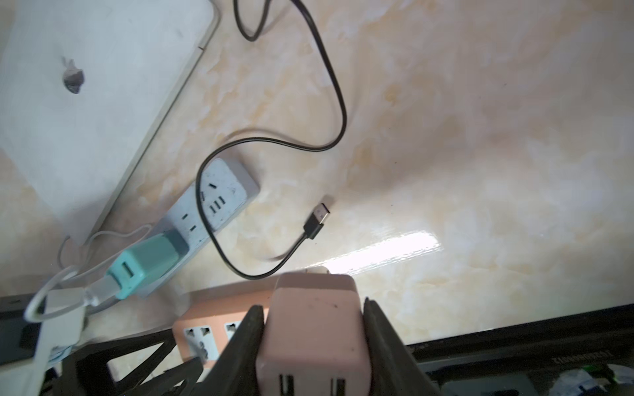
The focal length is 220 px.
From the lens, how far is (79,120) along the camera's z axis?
0.250 metres

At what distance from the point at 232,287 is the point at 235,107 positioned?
0.174 m

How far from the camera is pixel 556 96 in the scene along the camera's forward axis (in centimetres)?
15.2

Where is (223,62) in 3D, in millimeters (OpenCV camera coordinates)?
(-83, -115, 210)

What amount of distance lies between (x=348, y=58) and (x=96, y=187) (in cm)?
30.2

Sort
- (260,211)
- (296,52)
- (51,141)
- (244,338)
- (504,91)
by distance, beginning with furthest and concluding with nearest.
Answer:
(51,141), (260,211), (296,52), (504,91), (244,338)

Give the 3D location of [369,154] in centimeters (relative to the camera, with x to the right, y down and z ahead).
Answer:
(4.9, -3.1, 18.8)

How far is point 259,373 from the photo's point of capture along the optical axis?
72mm

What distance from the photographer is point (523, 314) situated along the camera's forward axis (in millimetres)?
173

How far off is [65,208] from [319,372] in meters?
0.368

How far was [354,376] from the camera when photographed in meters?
0.071

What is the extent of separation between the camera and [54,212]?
11.01 inches

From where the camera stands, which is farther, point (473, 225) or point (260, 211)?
point (260, 211)

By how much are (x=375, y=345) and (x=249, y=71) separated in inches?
8.49

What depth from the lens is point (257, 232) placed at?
22.4 centimetres

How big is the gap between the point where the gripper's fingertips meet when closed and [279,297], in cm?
1.7

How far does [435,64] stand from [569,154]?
4.29 inches

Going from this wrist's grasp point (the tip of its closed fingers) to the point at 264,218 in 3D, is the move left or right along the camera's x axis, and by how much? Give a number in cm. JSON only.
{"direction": "left", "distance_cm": 4.7}

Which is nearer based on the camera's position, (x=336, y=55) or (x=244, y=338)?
(x=244, y=338)

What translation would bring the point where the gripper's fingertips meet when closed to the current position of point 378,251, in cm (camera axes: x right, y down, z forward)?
(5.9, -0.3, 10.1)

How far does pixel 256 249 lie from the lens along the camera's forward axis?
8.91 inches

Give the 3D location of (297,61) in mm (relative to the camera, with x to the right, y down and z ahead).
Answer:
(-12, -107, 193)

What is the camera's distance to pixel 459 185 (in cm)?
17.4

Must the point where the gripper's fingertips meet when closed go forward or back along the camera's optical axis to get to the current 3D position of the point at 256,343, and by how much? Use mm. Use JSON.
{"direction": "back", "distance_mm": 17}

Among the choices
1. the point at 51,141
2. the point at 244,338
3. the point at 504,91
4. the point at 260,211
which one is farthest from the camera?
the point at 51,141

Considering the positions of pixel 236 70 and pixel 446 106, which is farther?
pixel 236 70

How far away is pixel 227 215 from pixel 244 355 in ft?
0.470
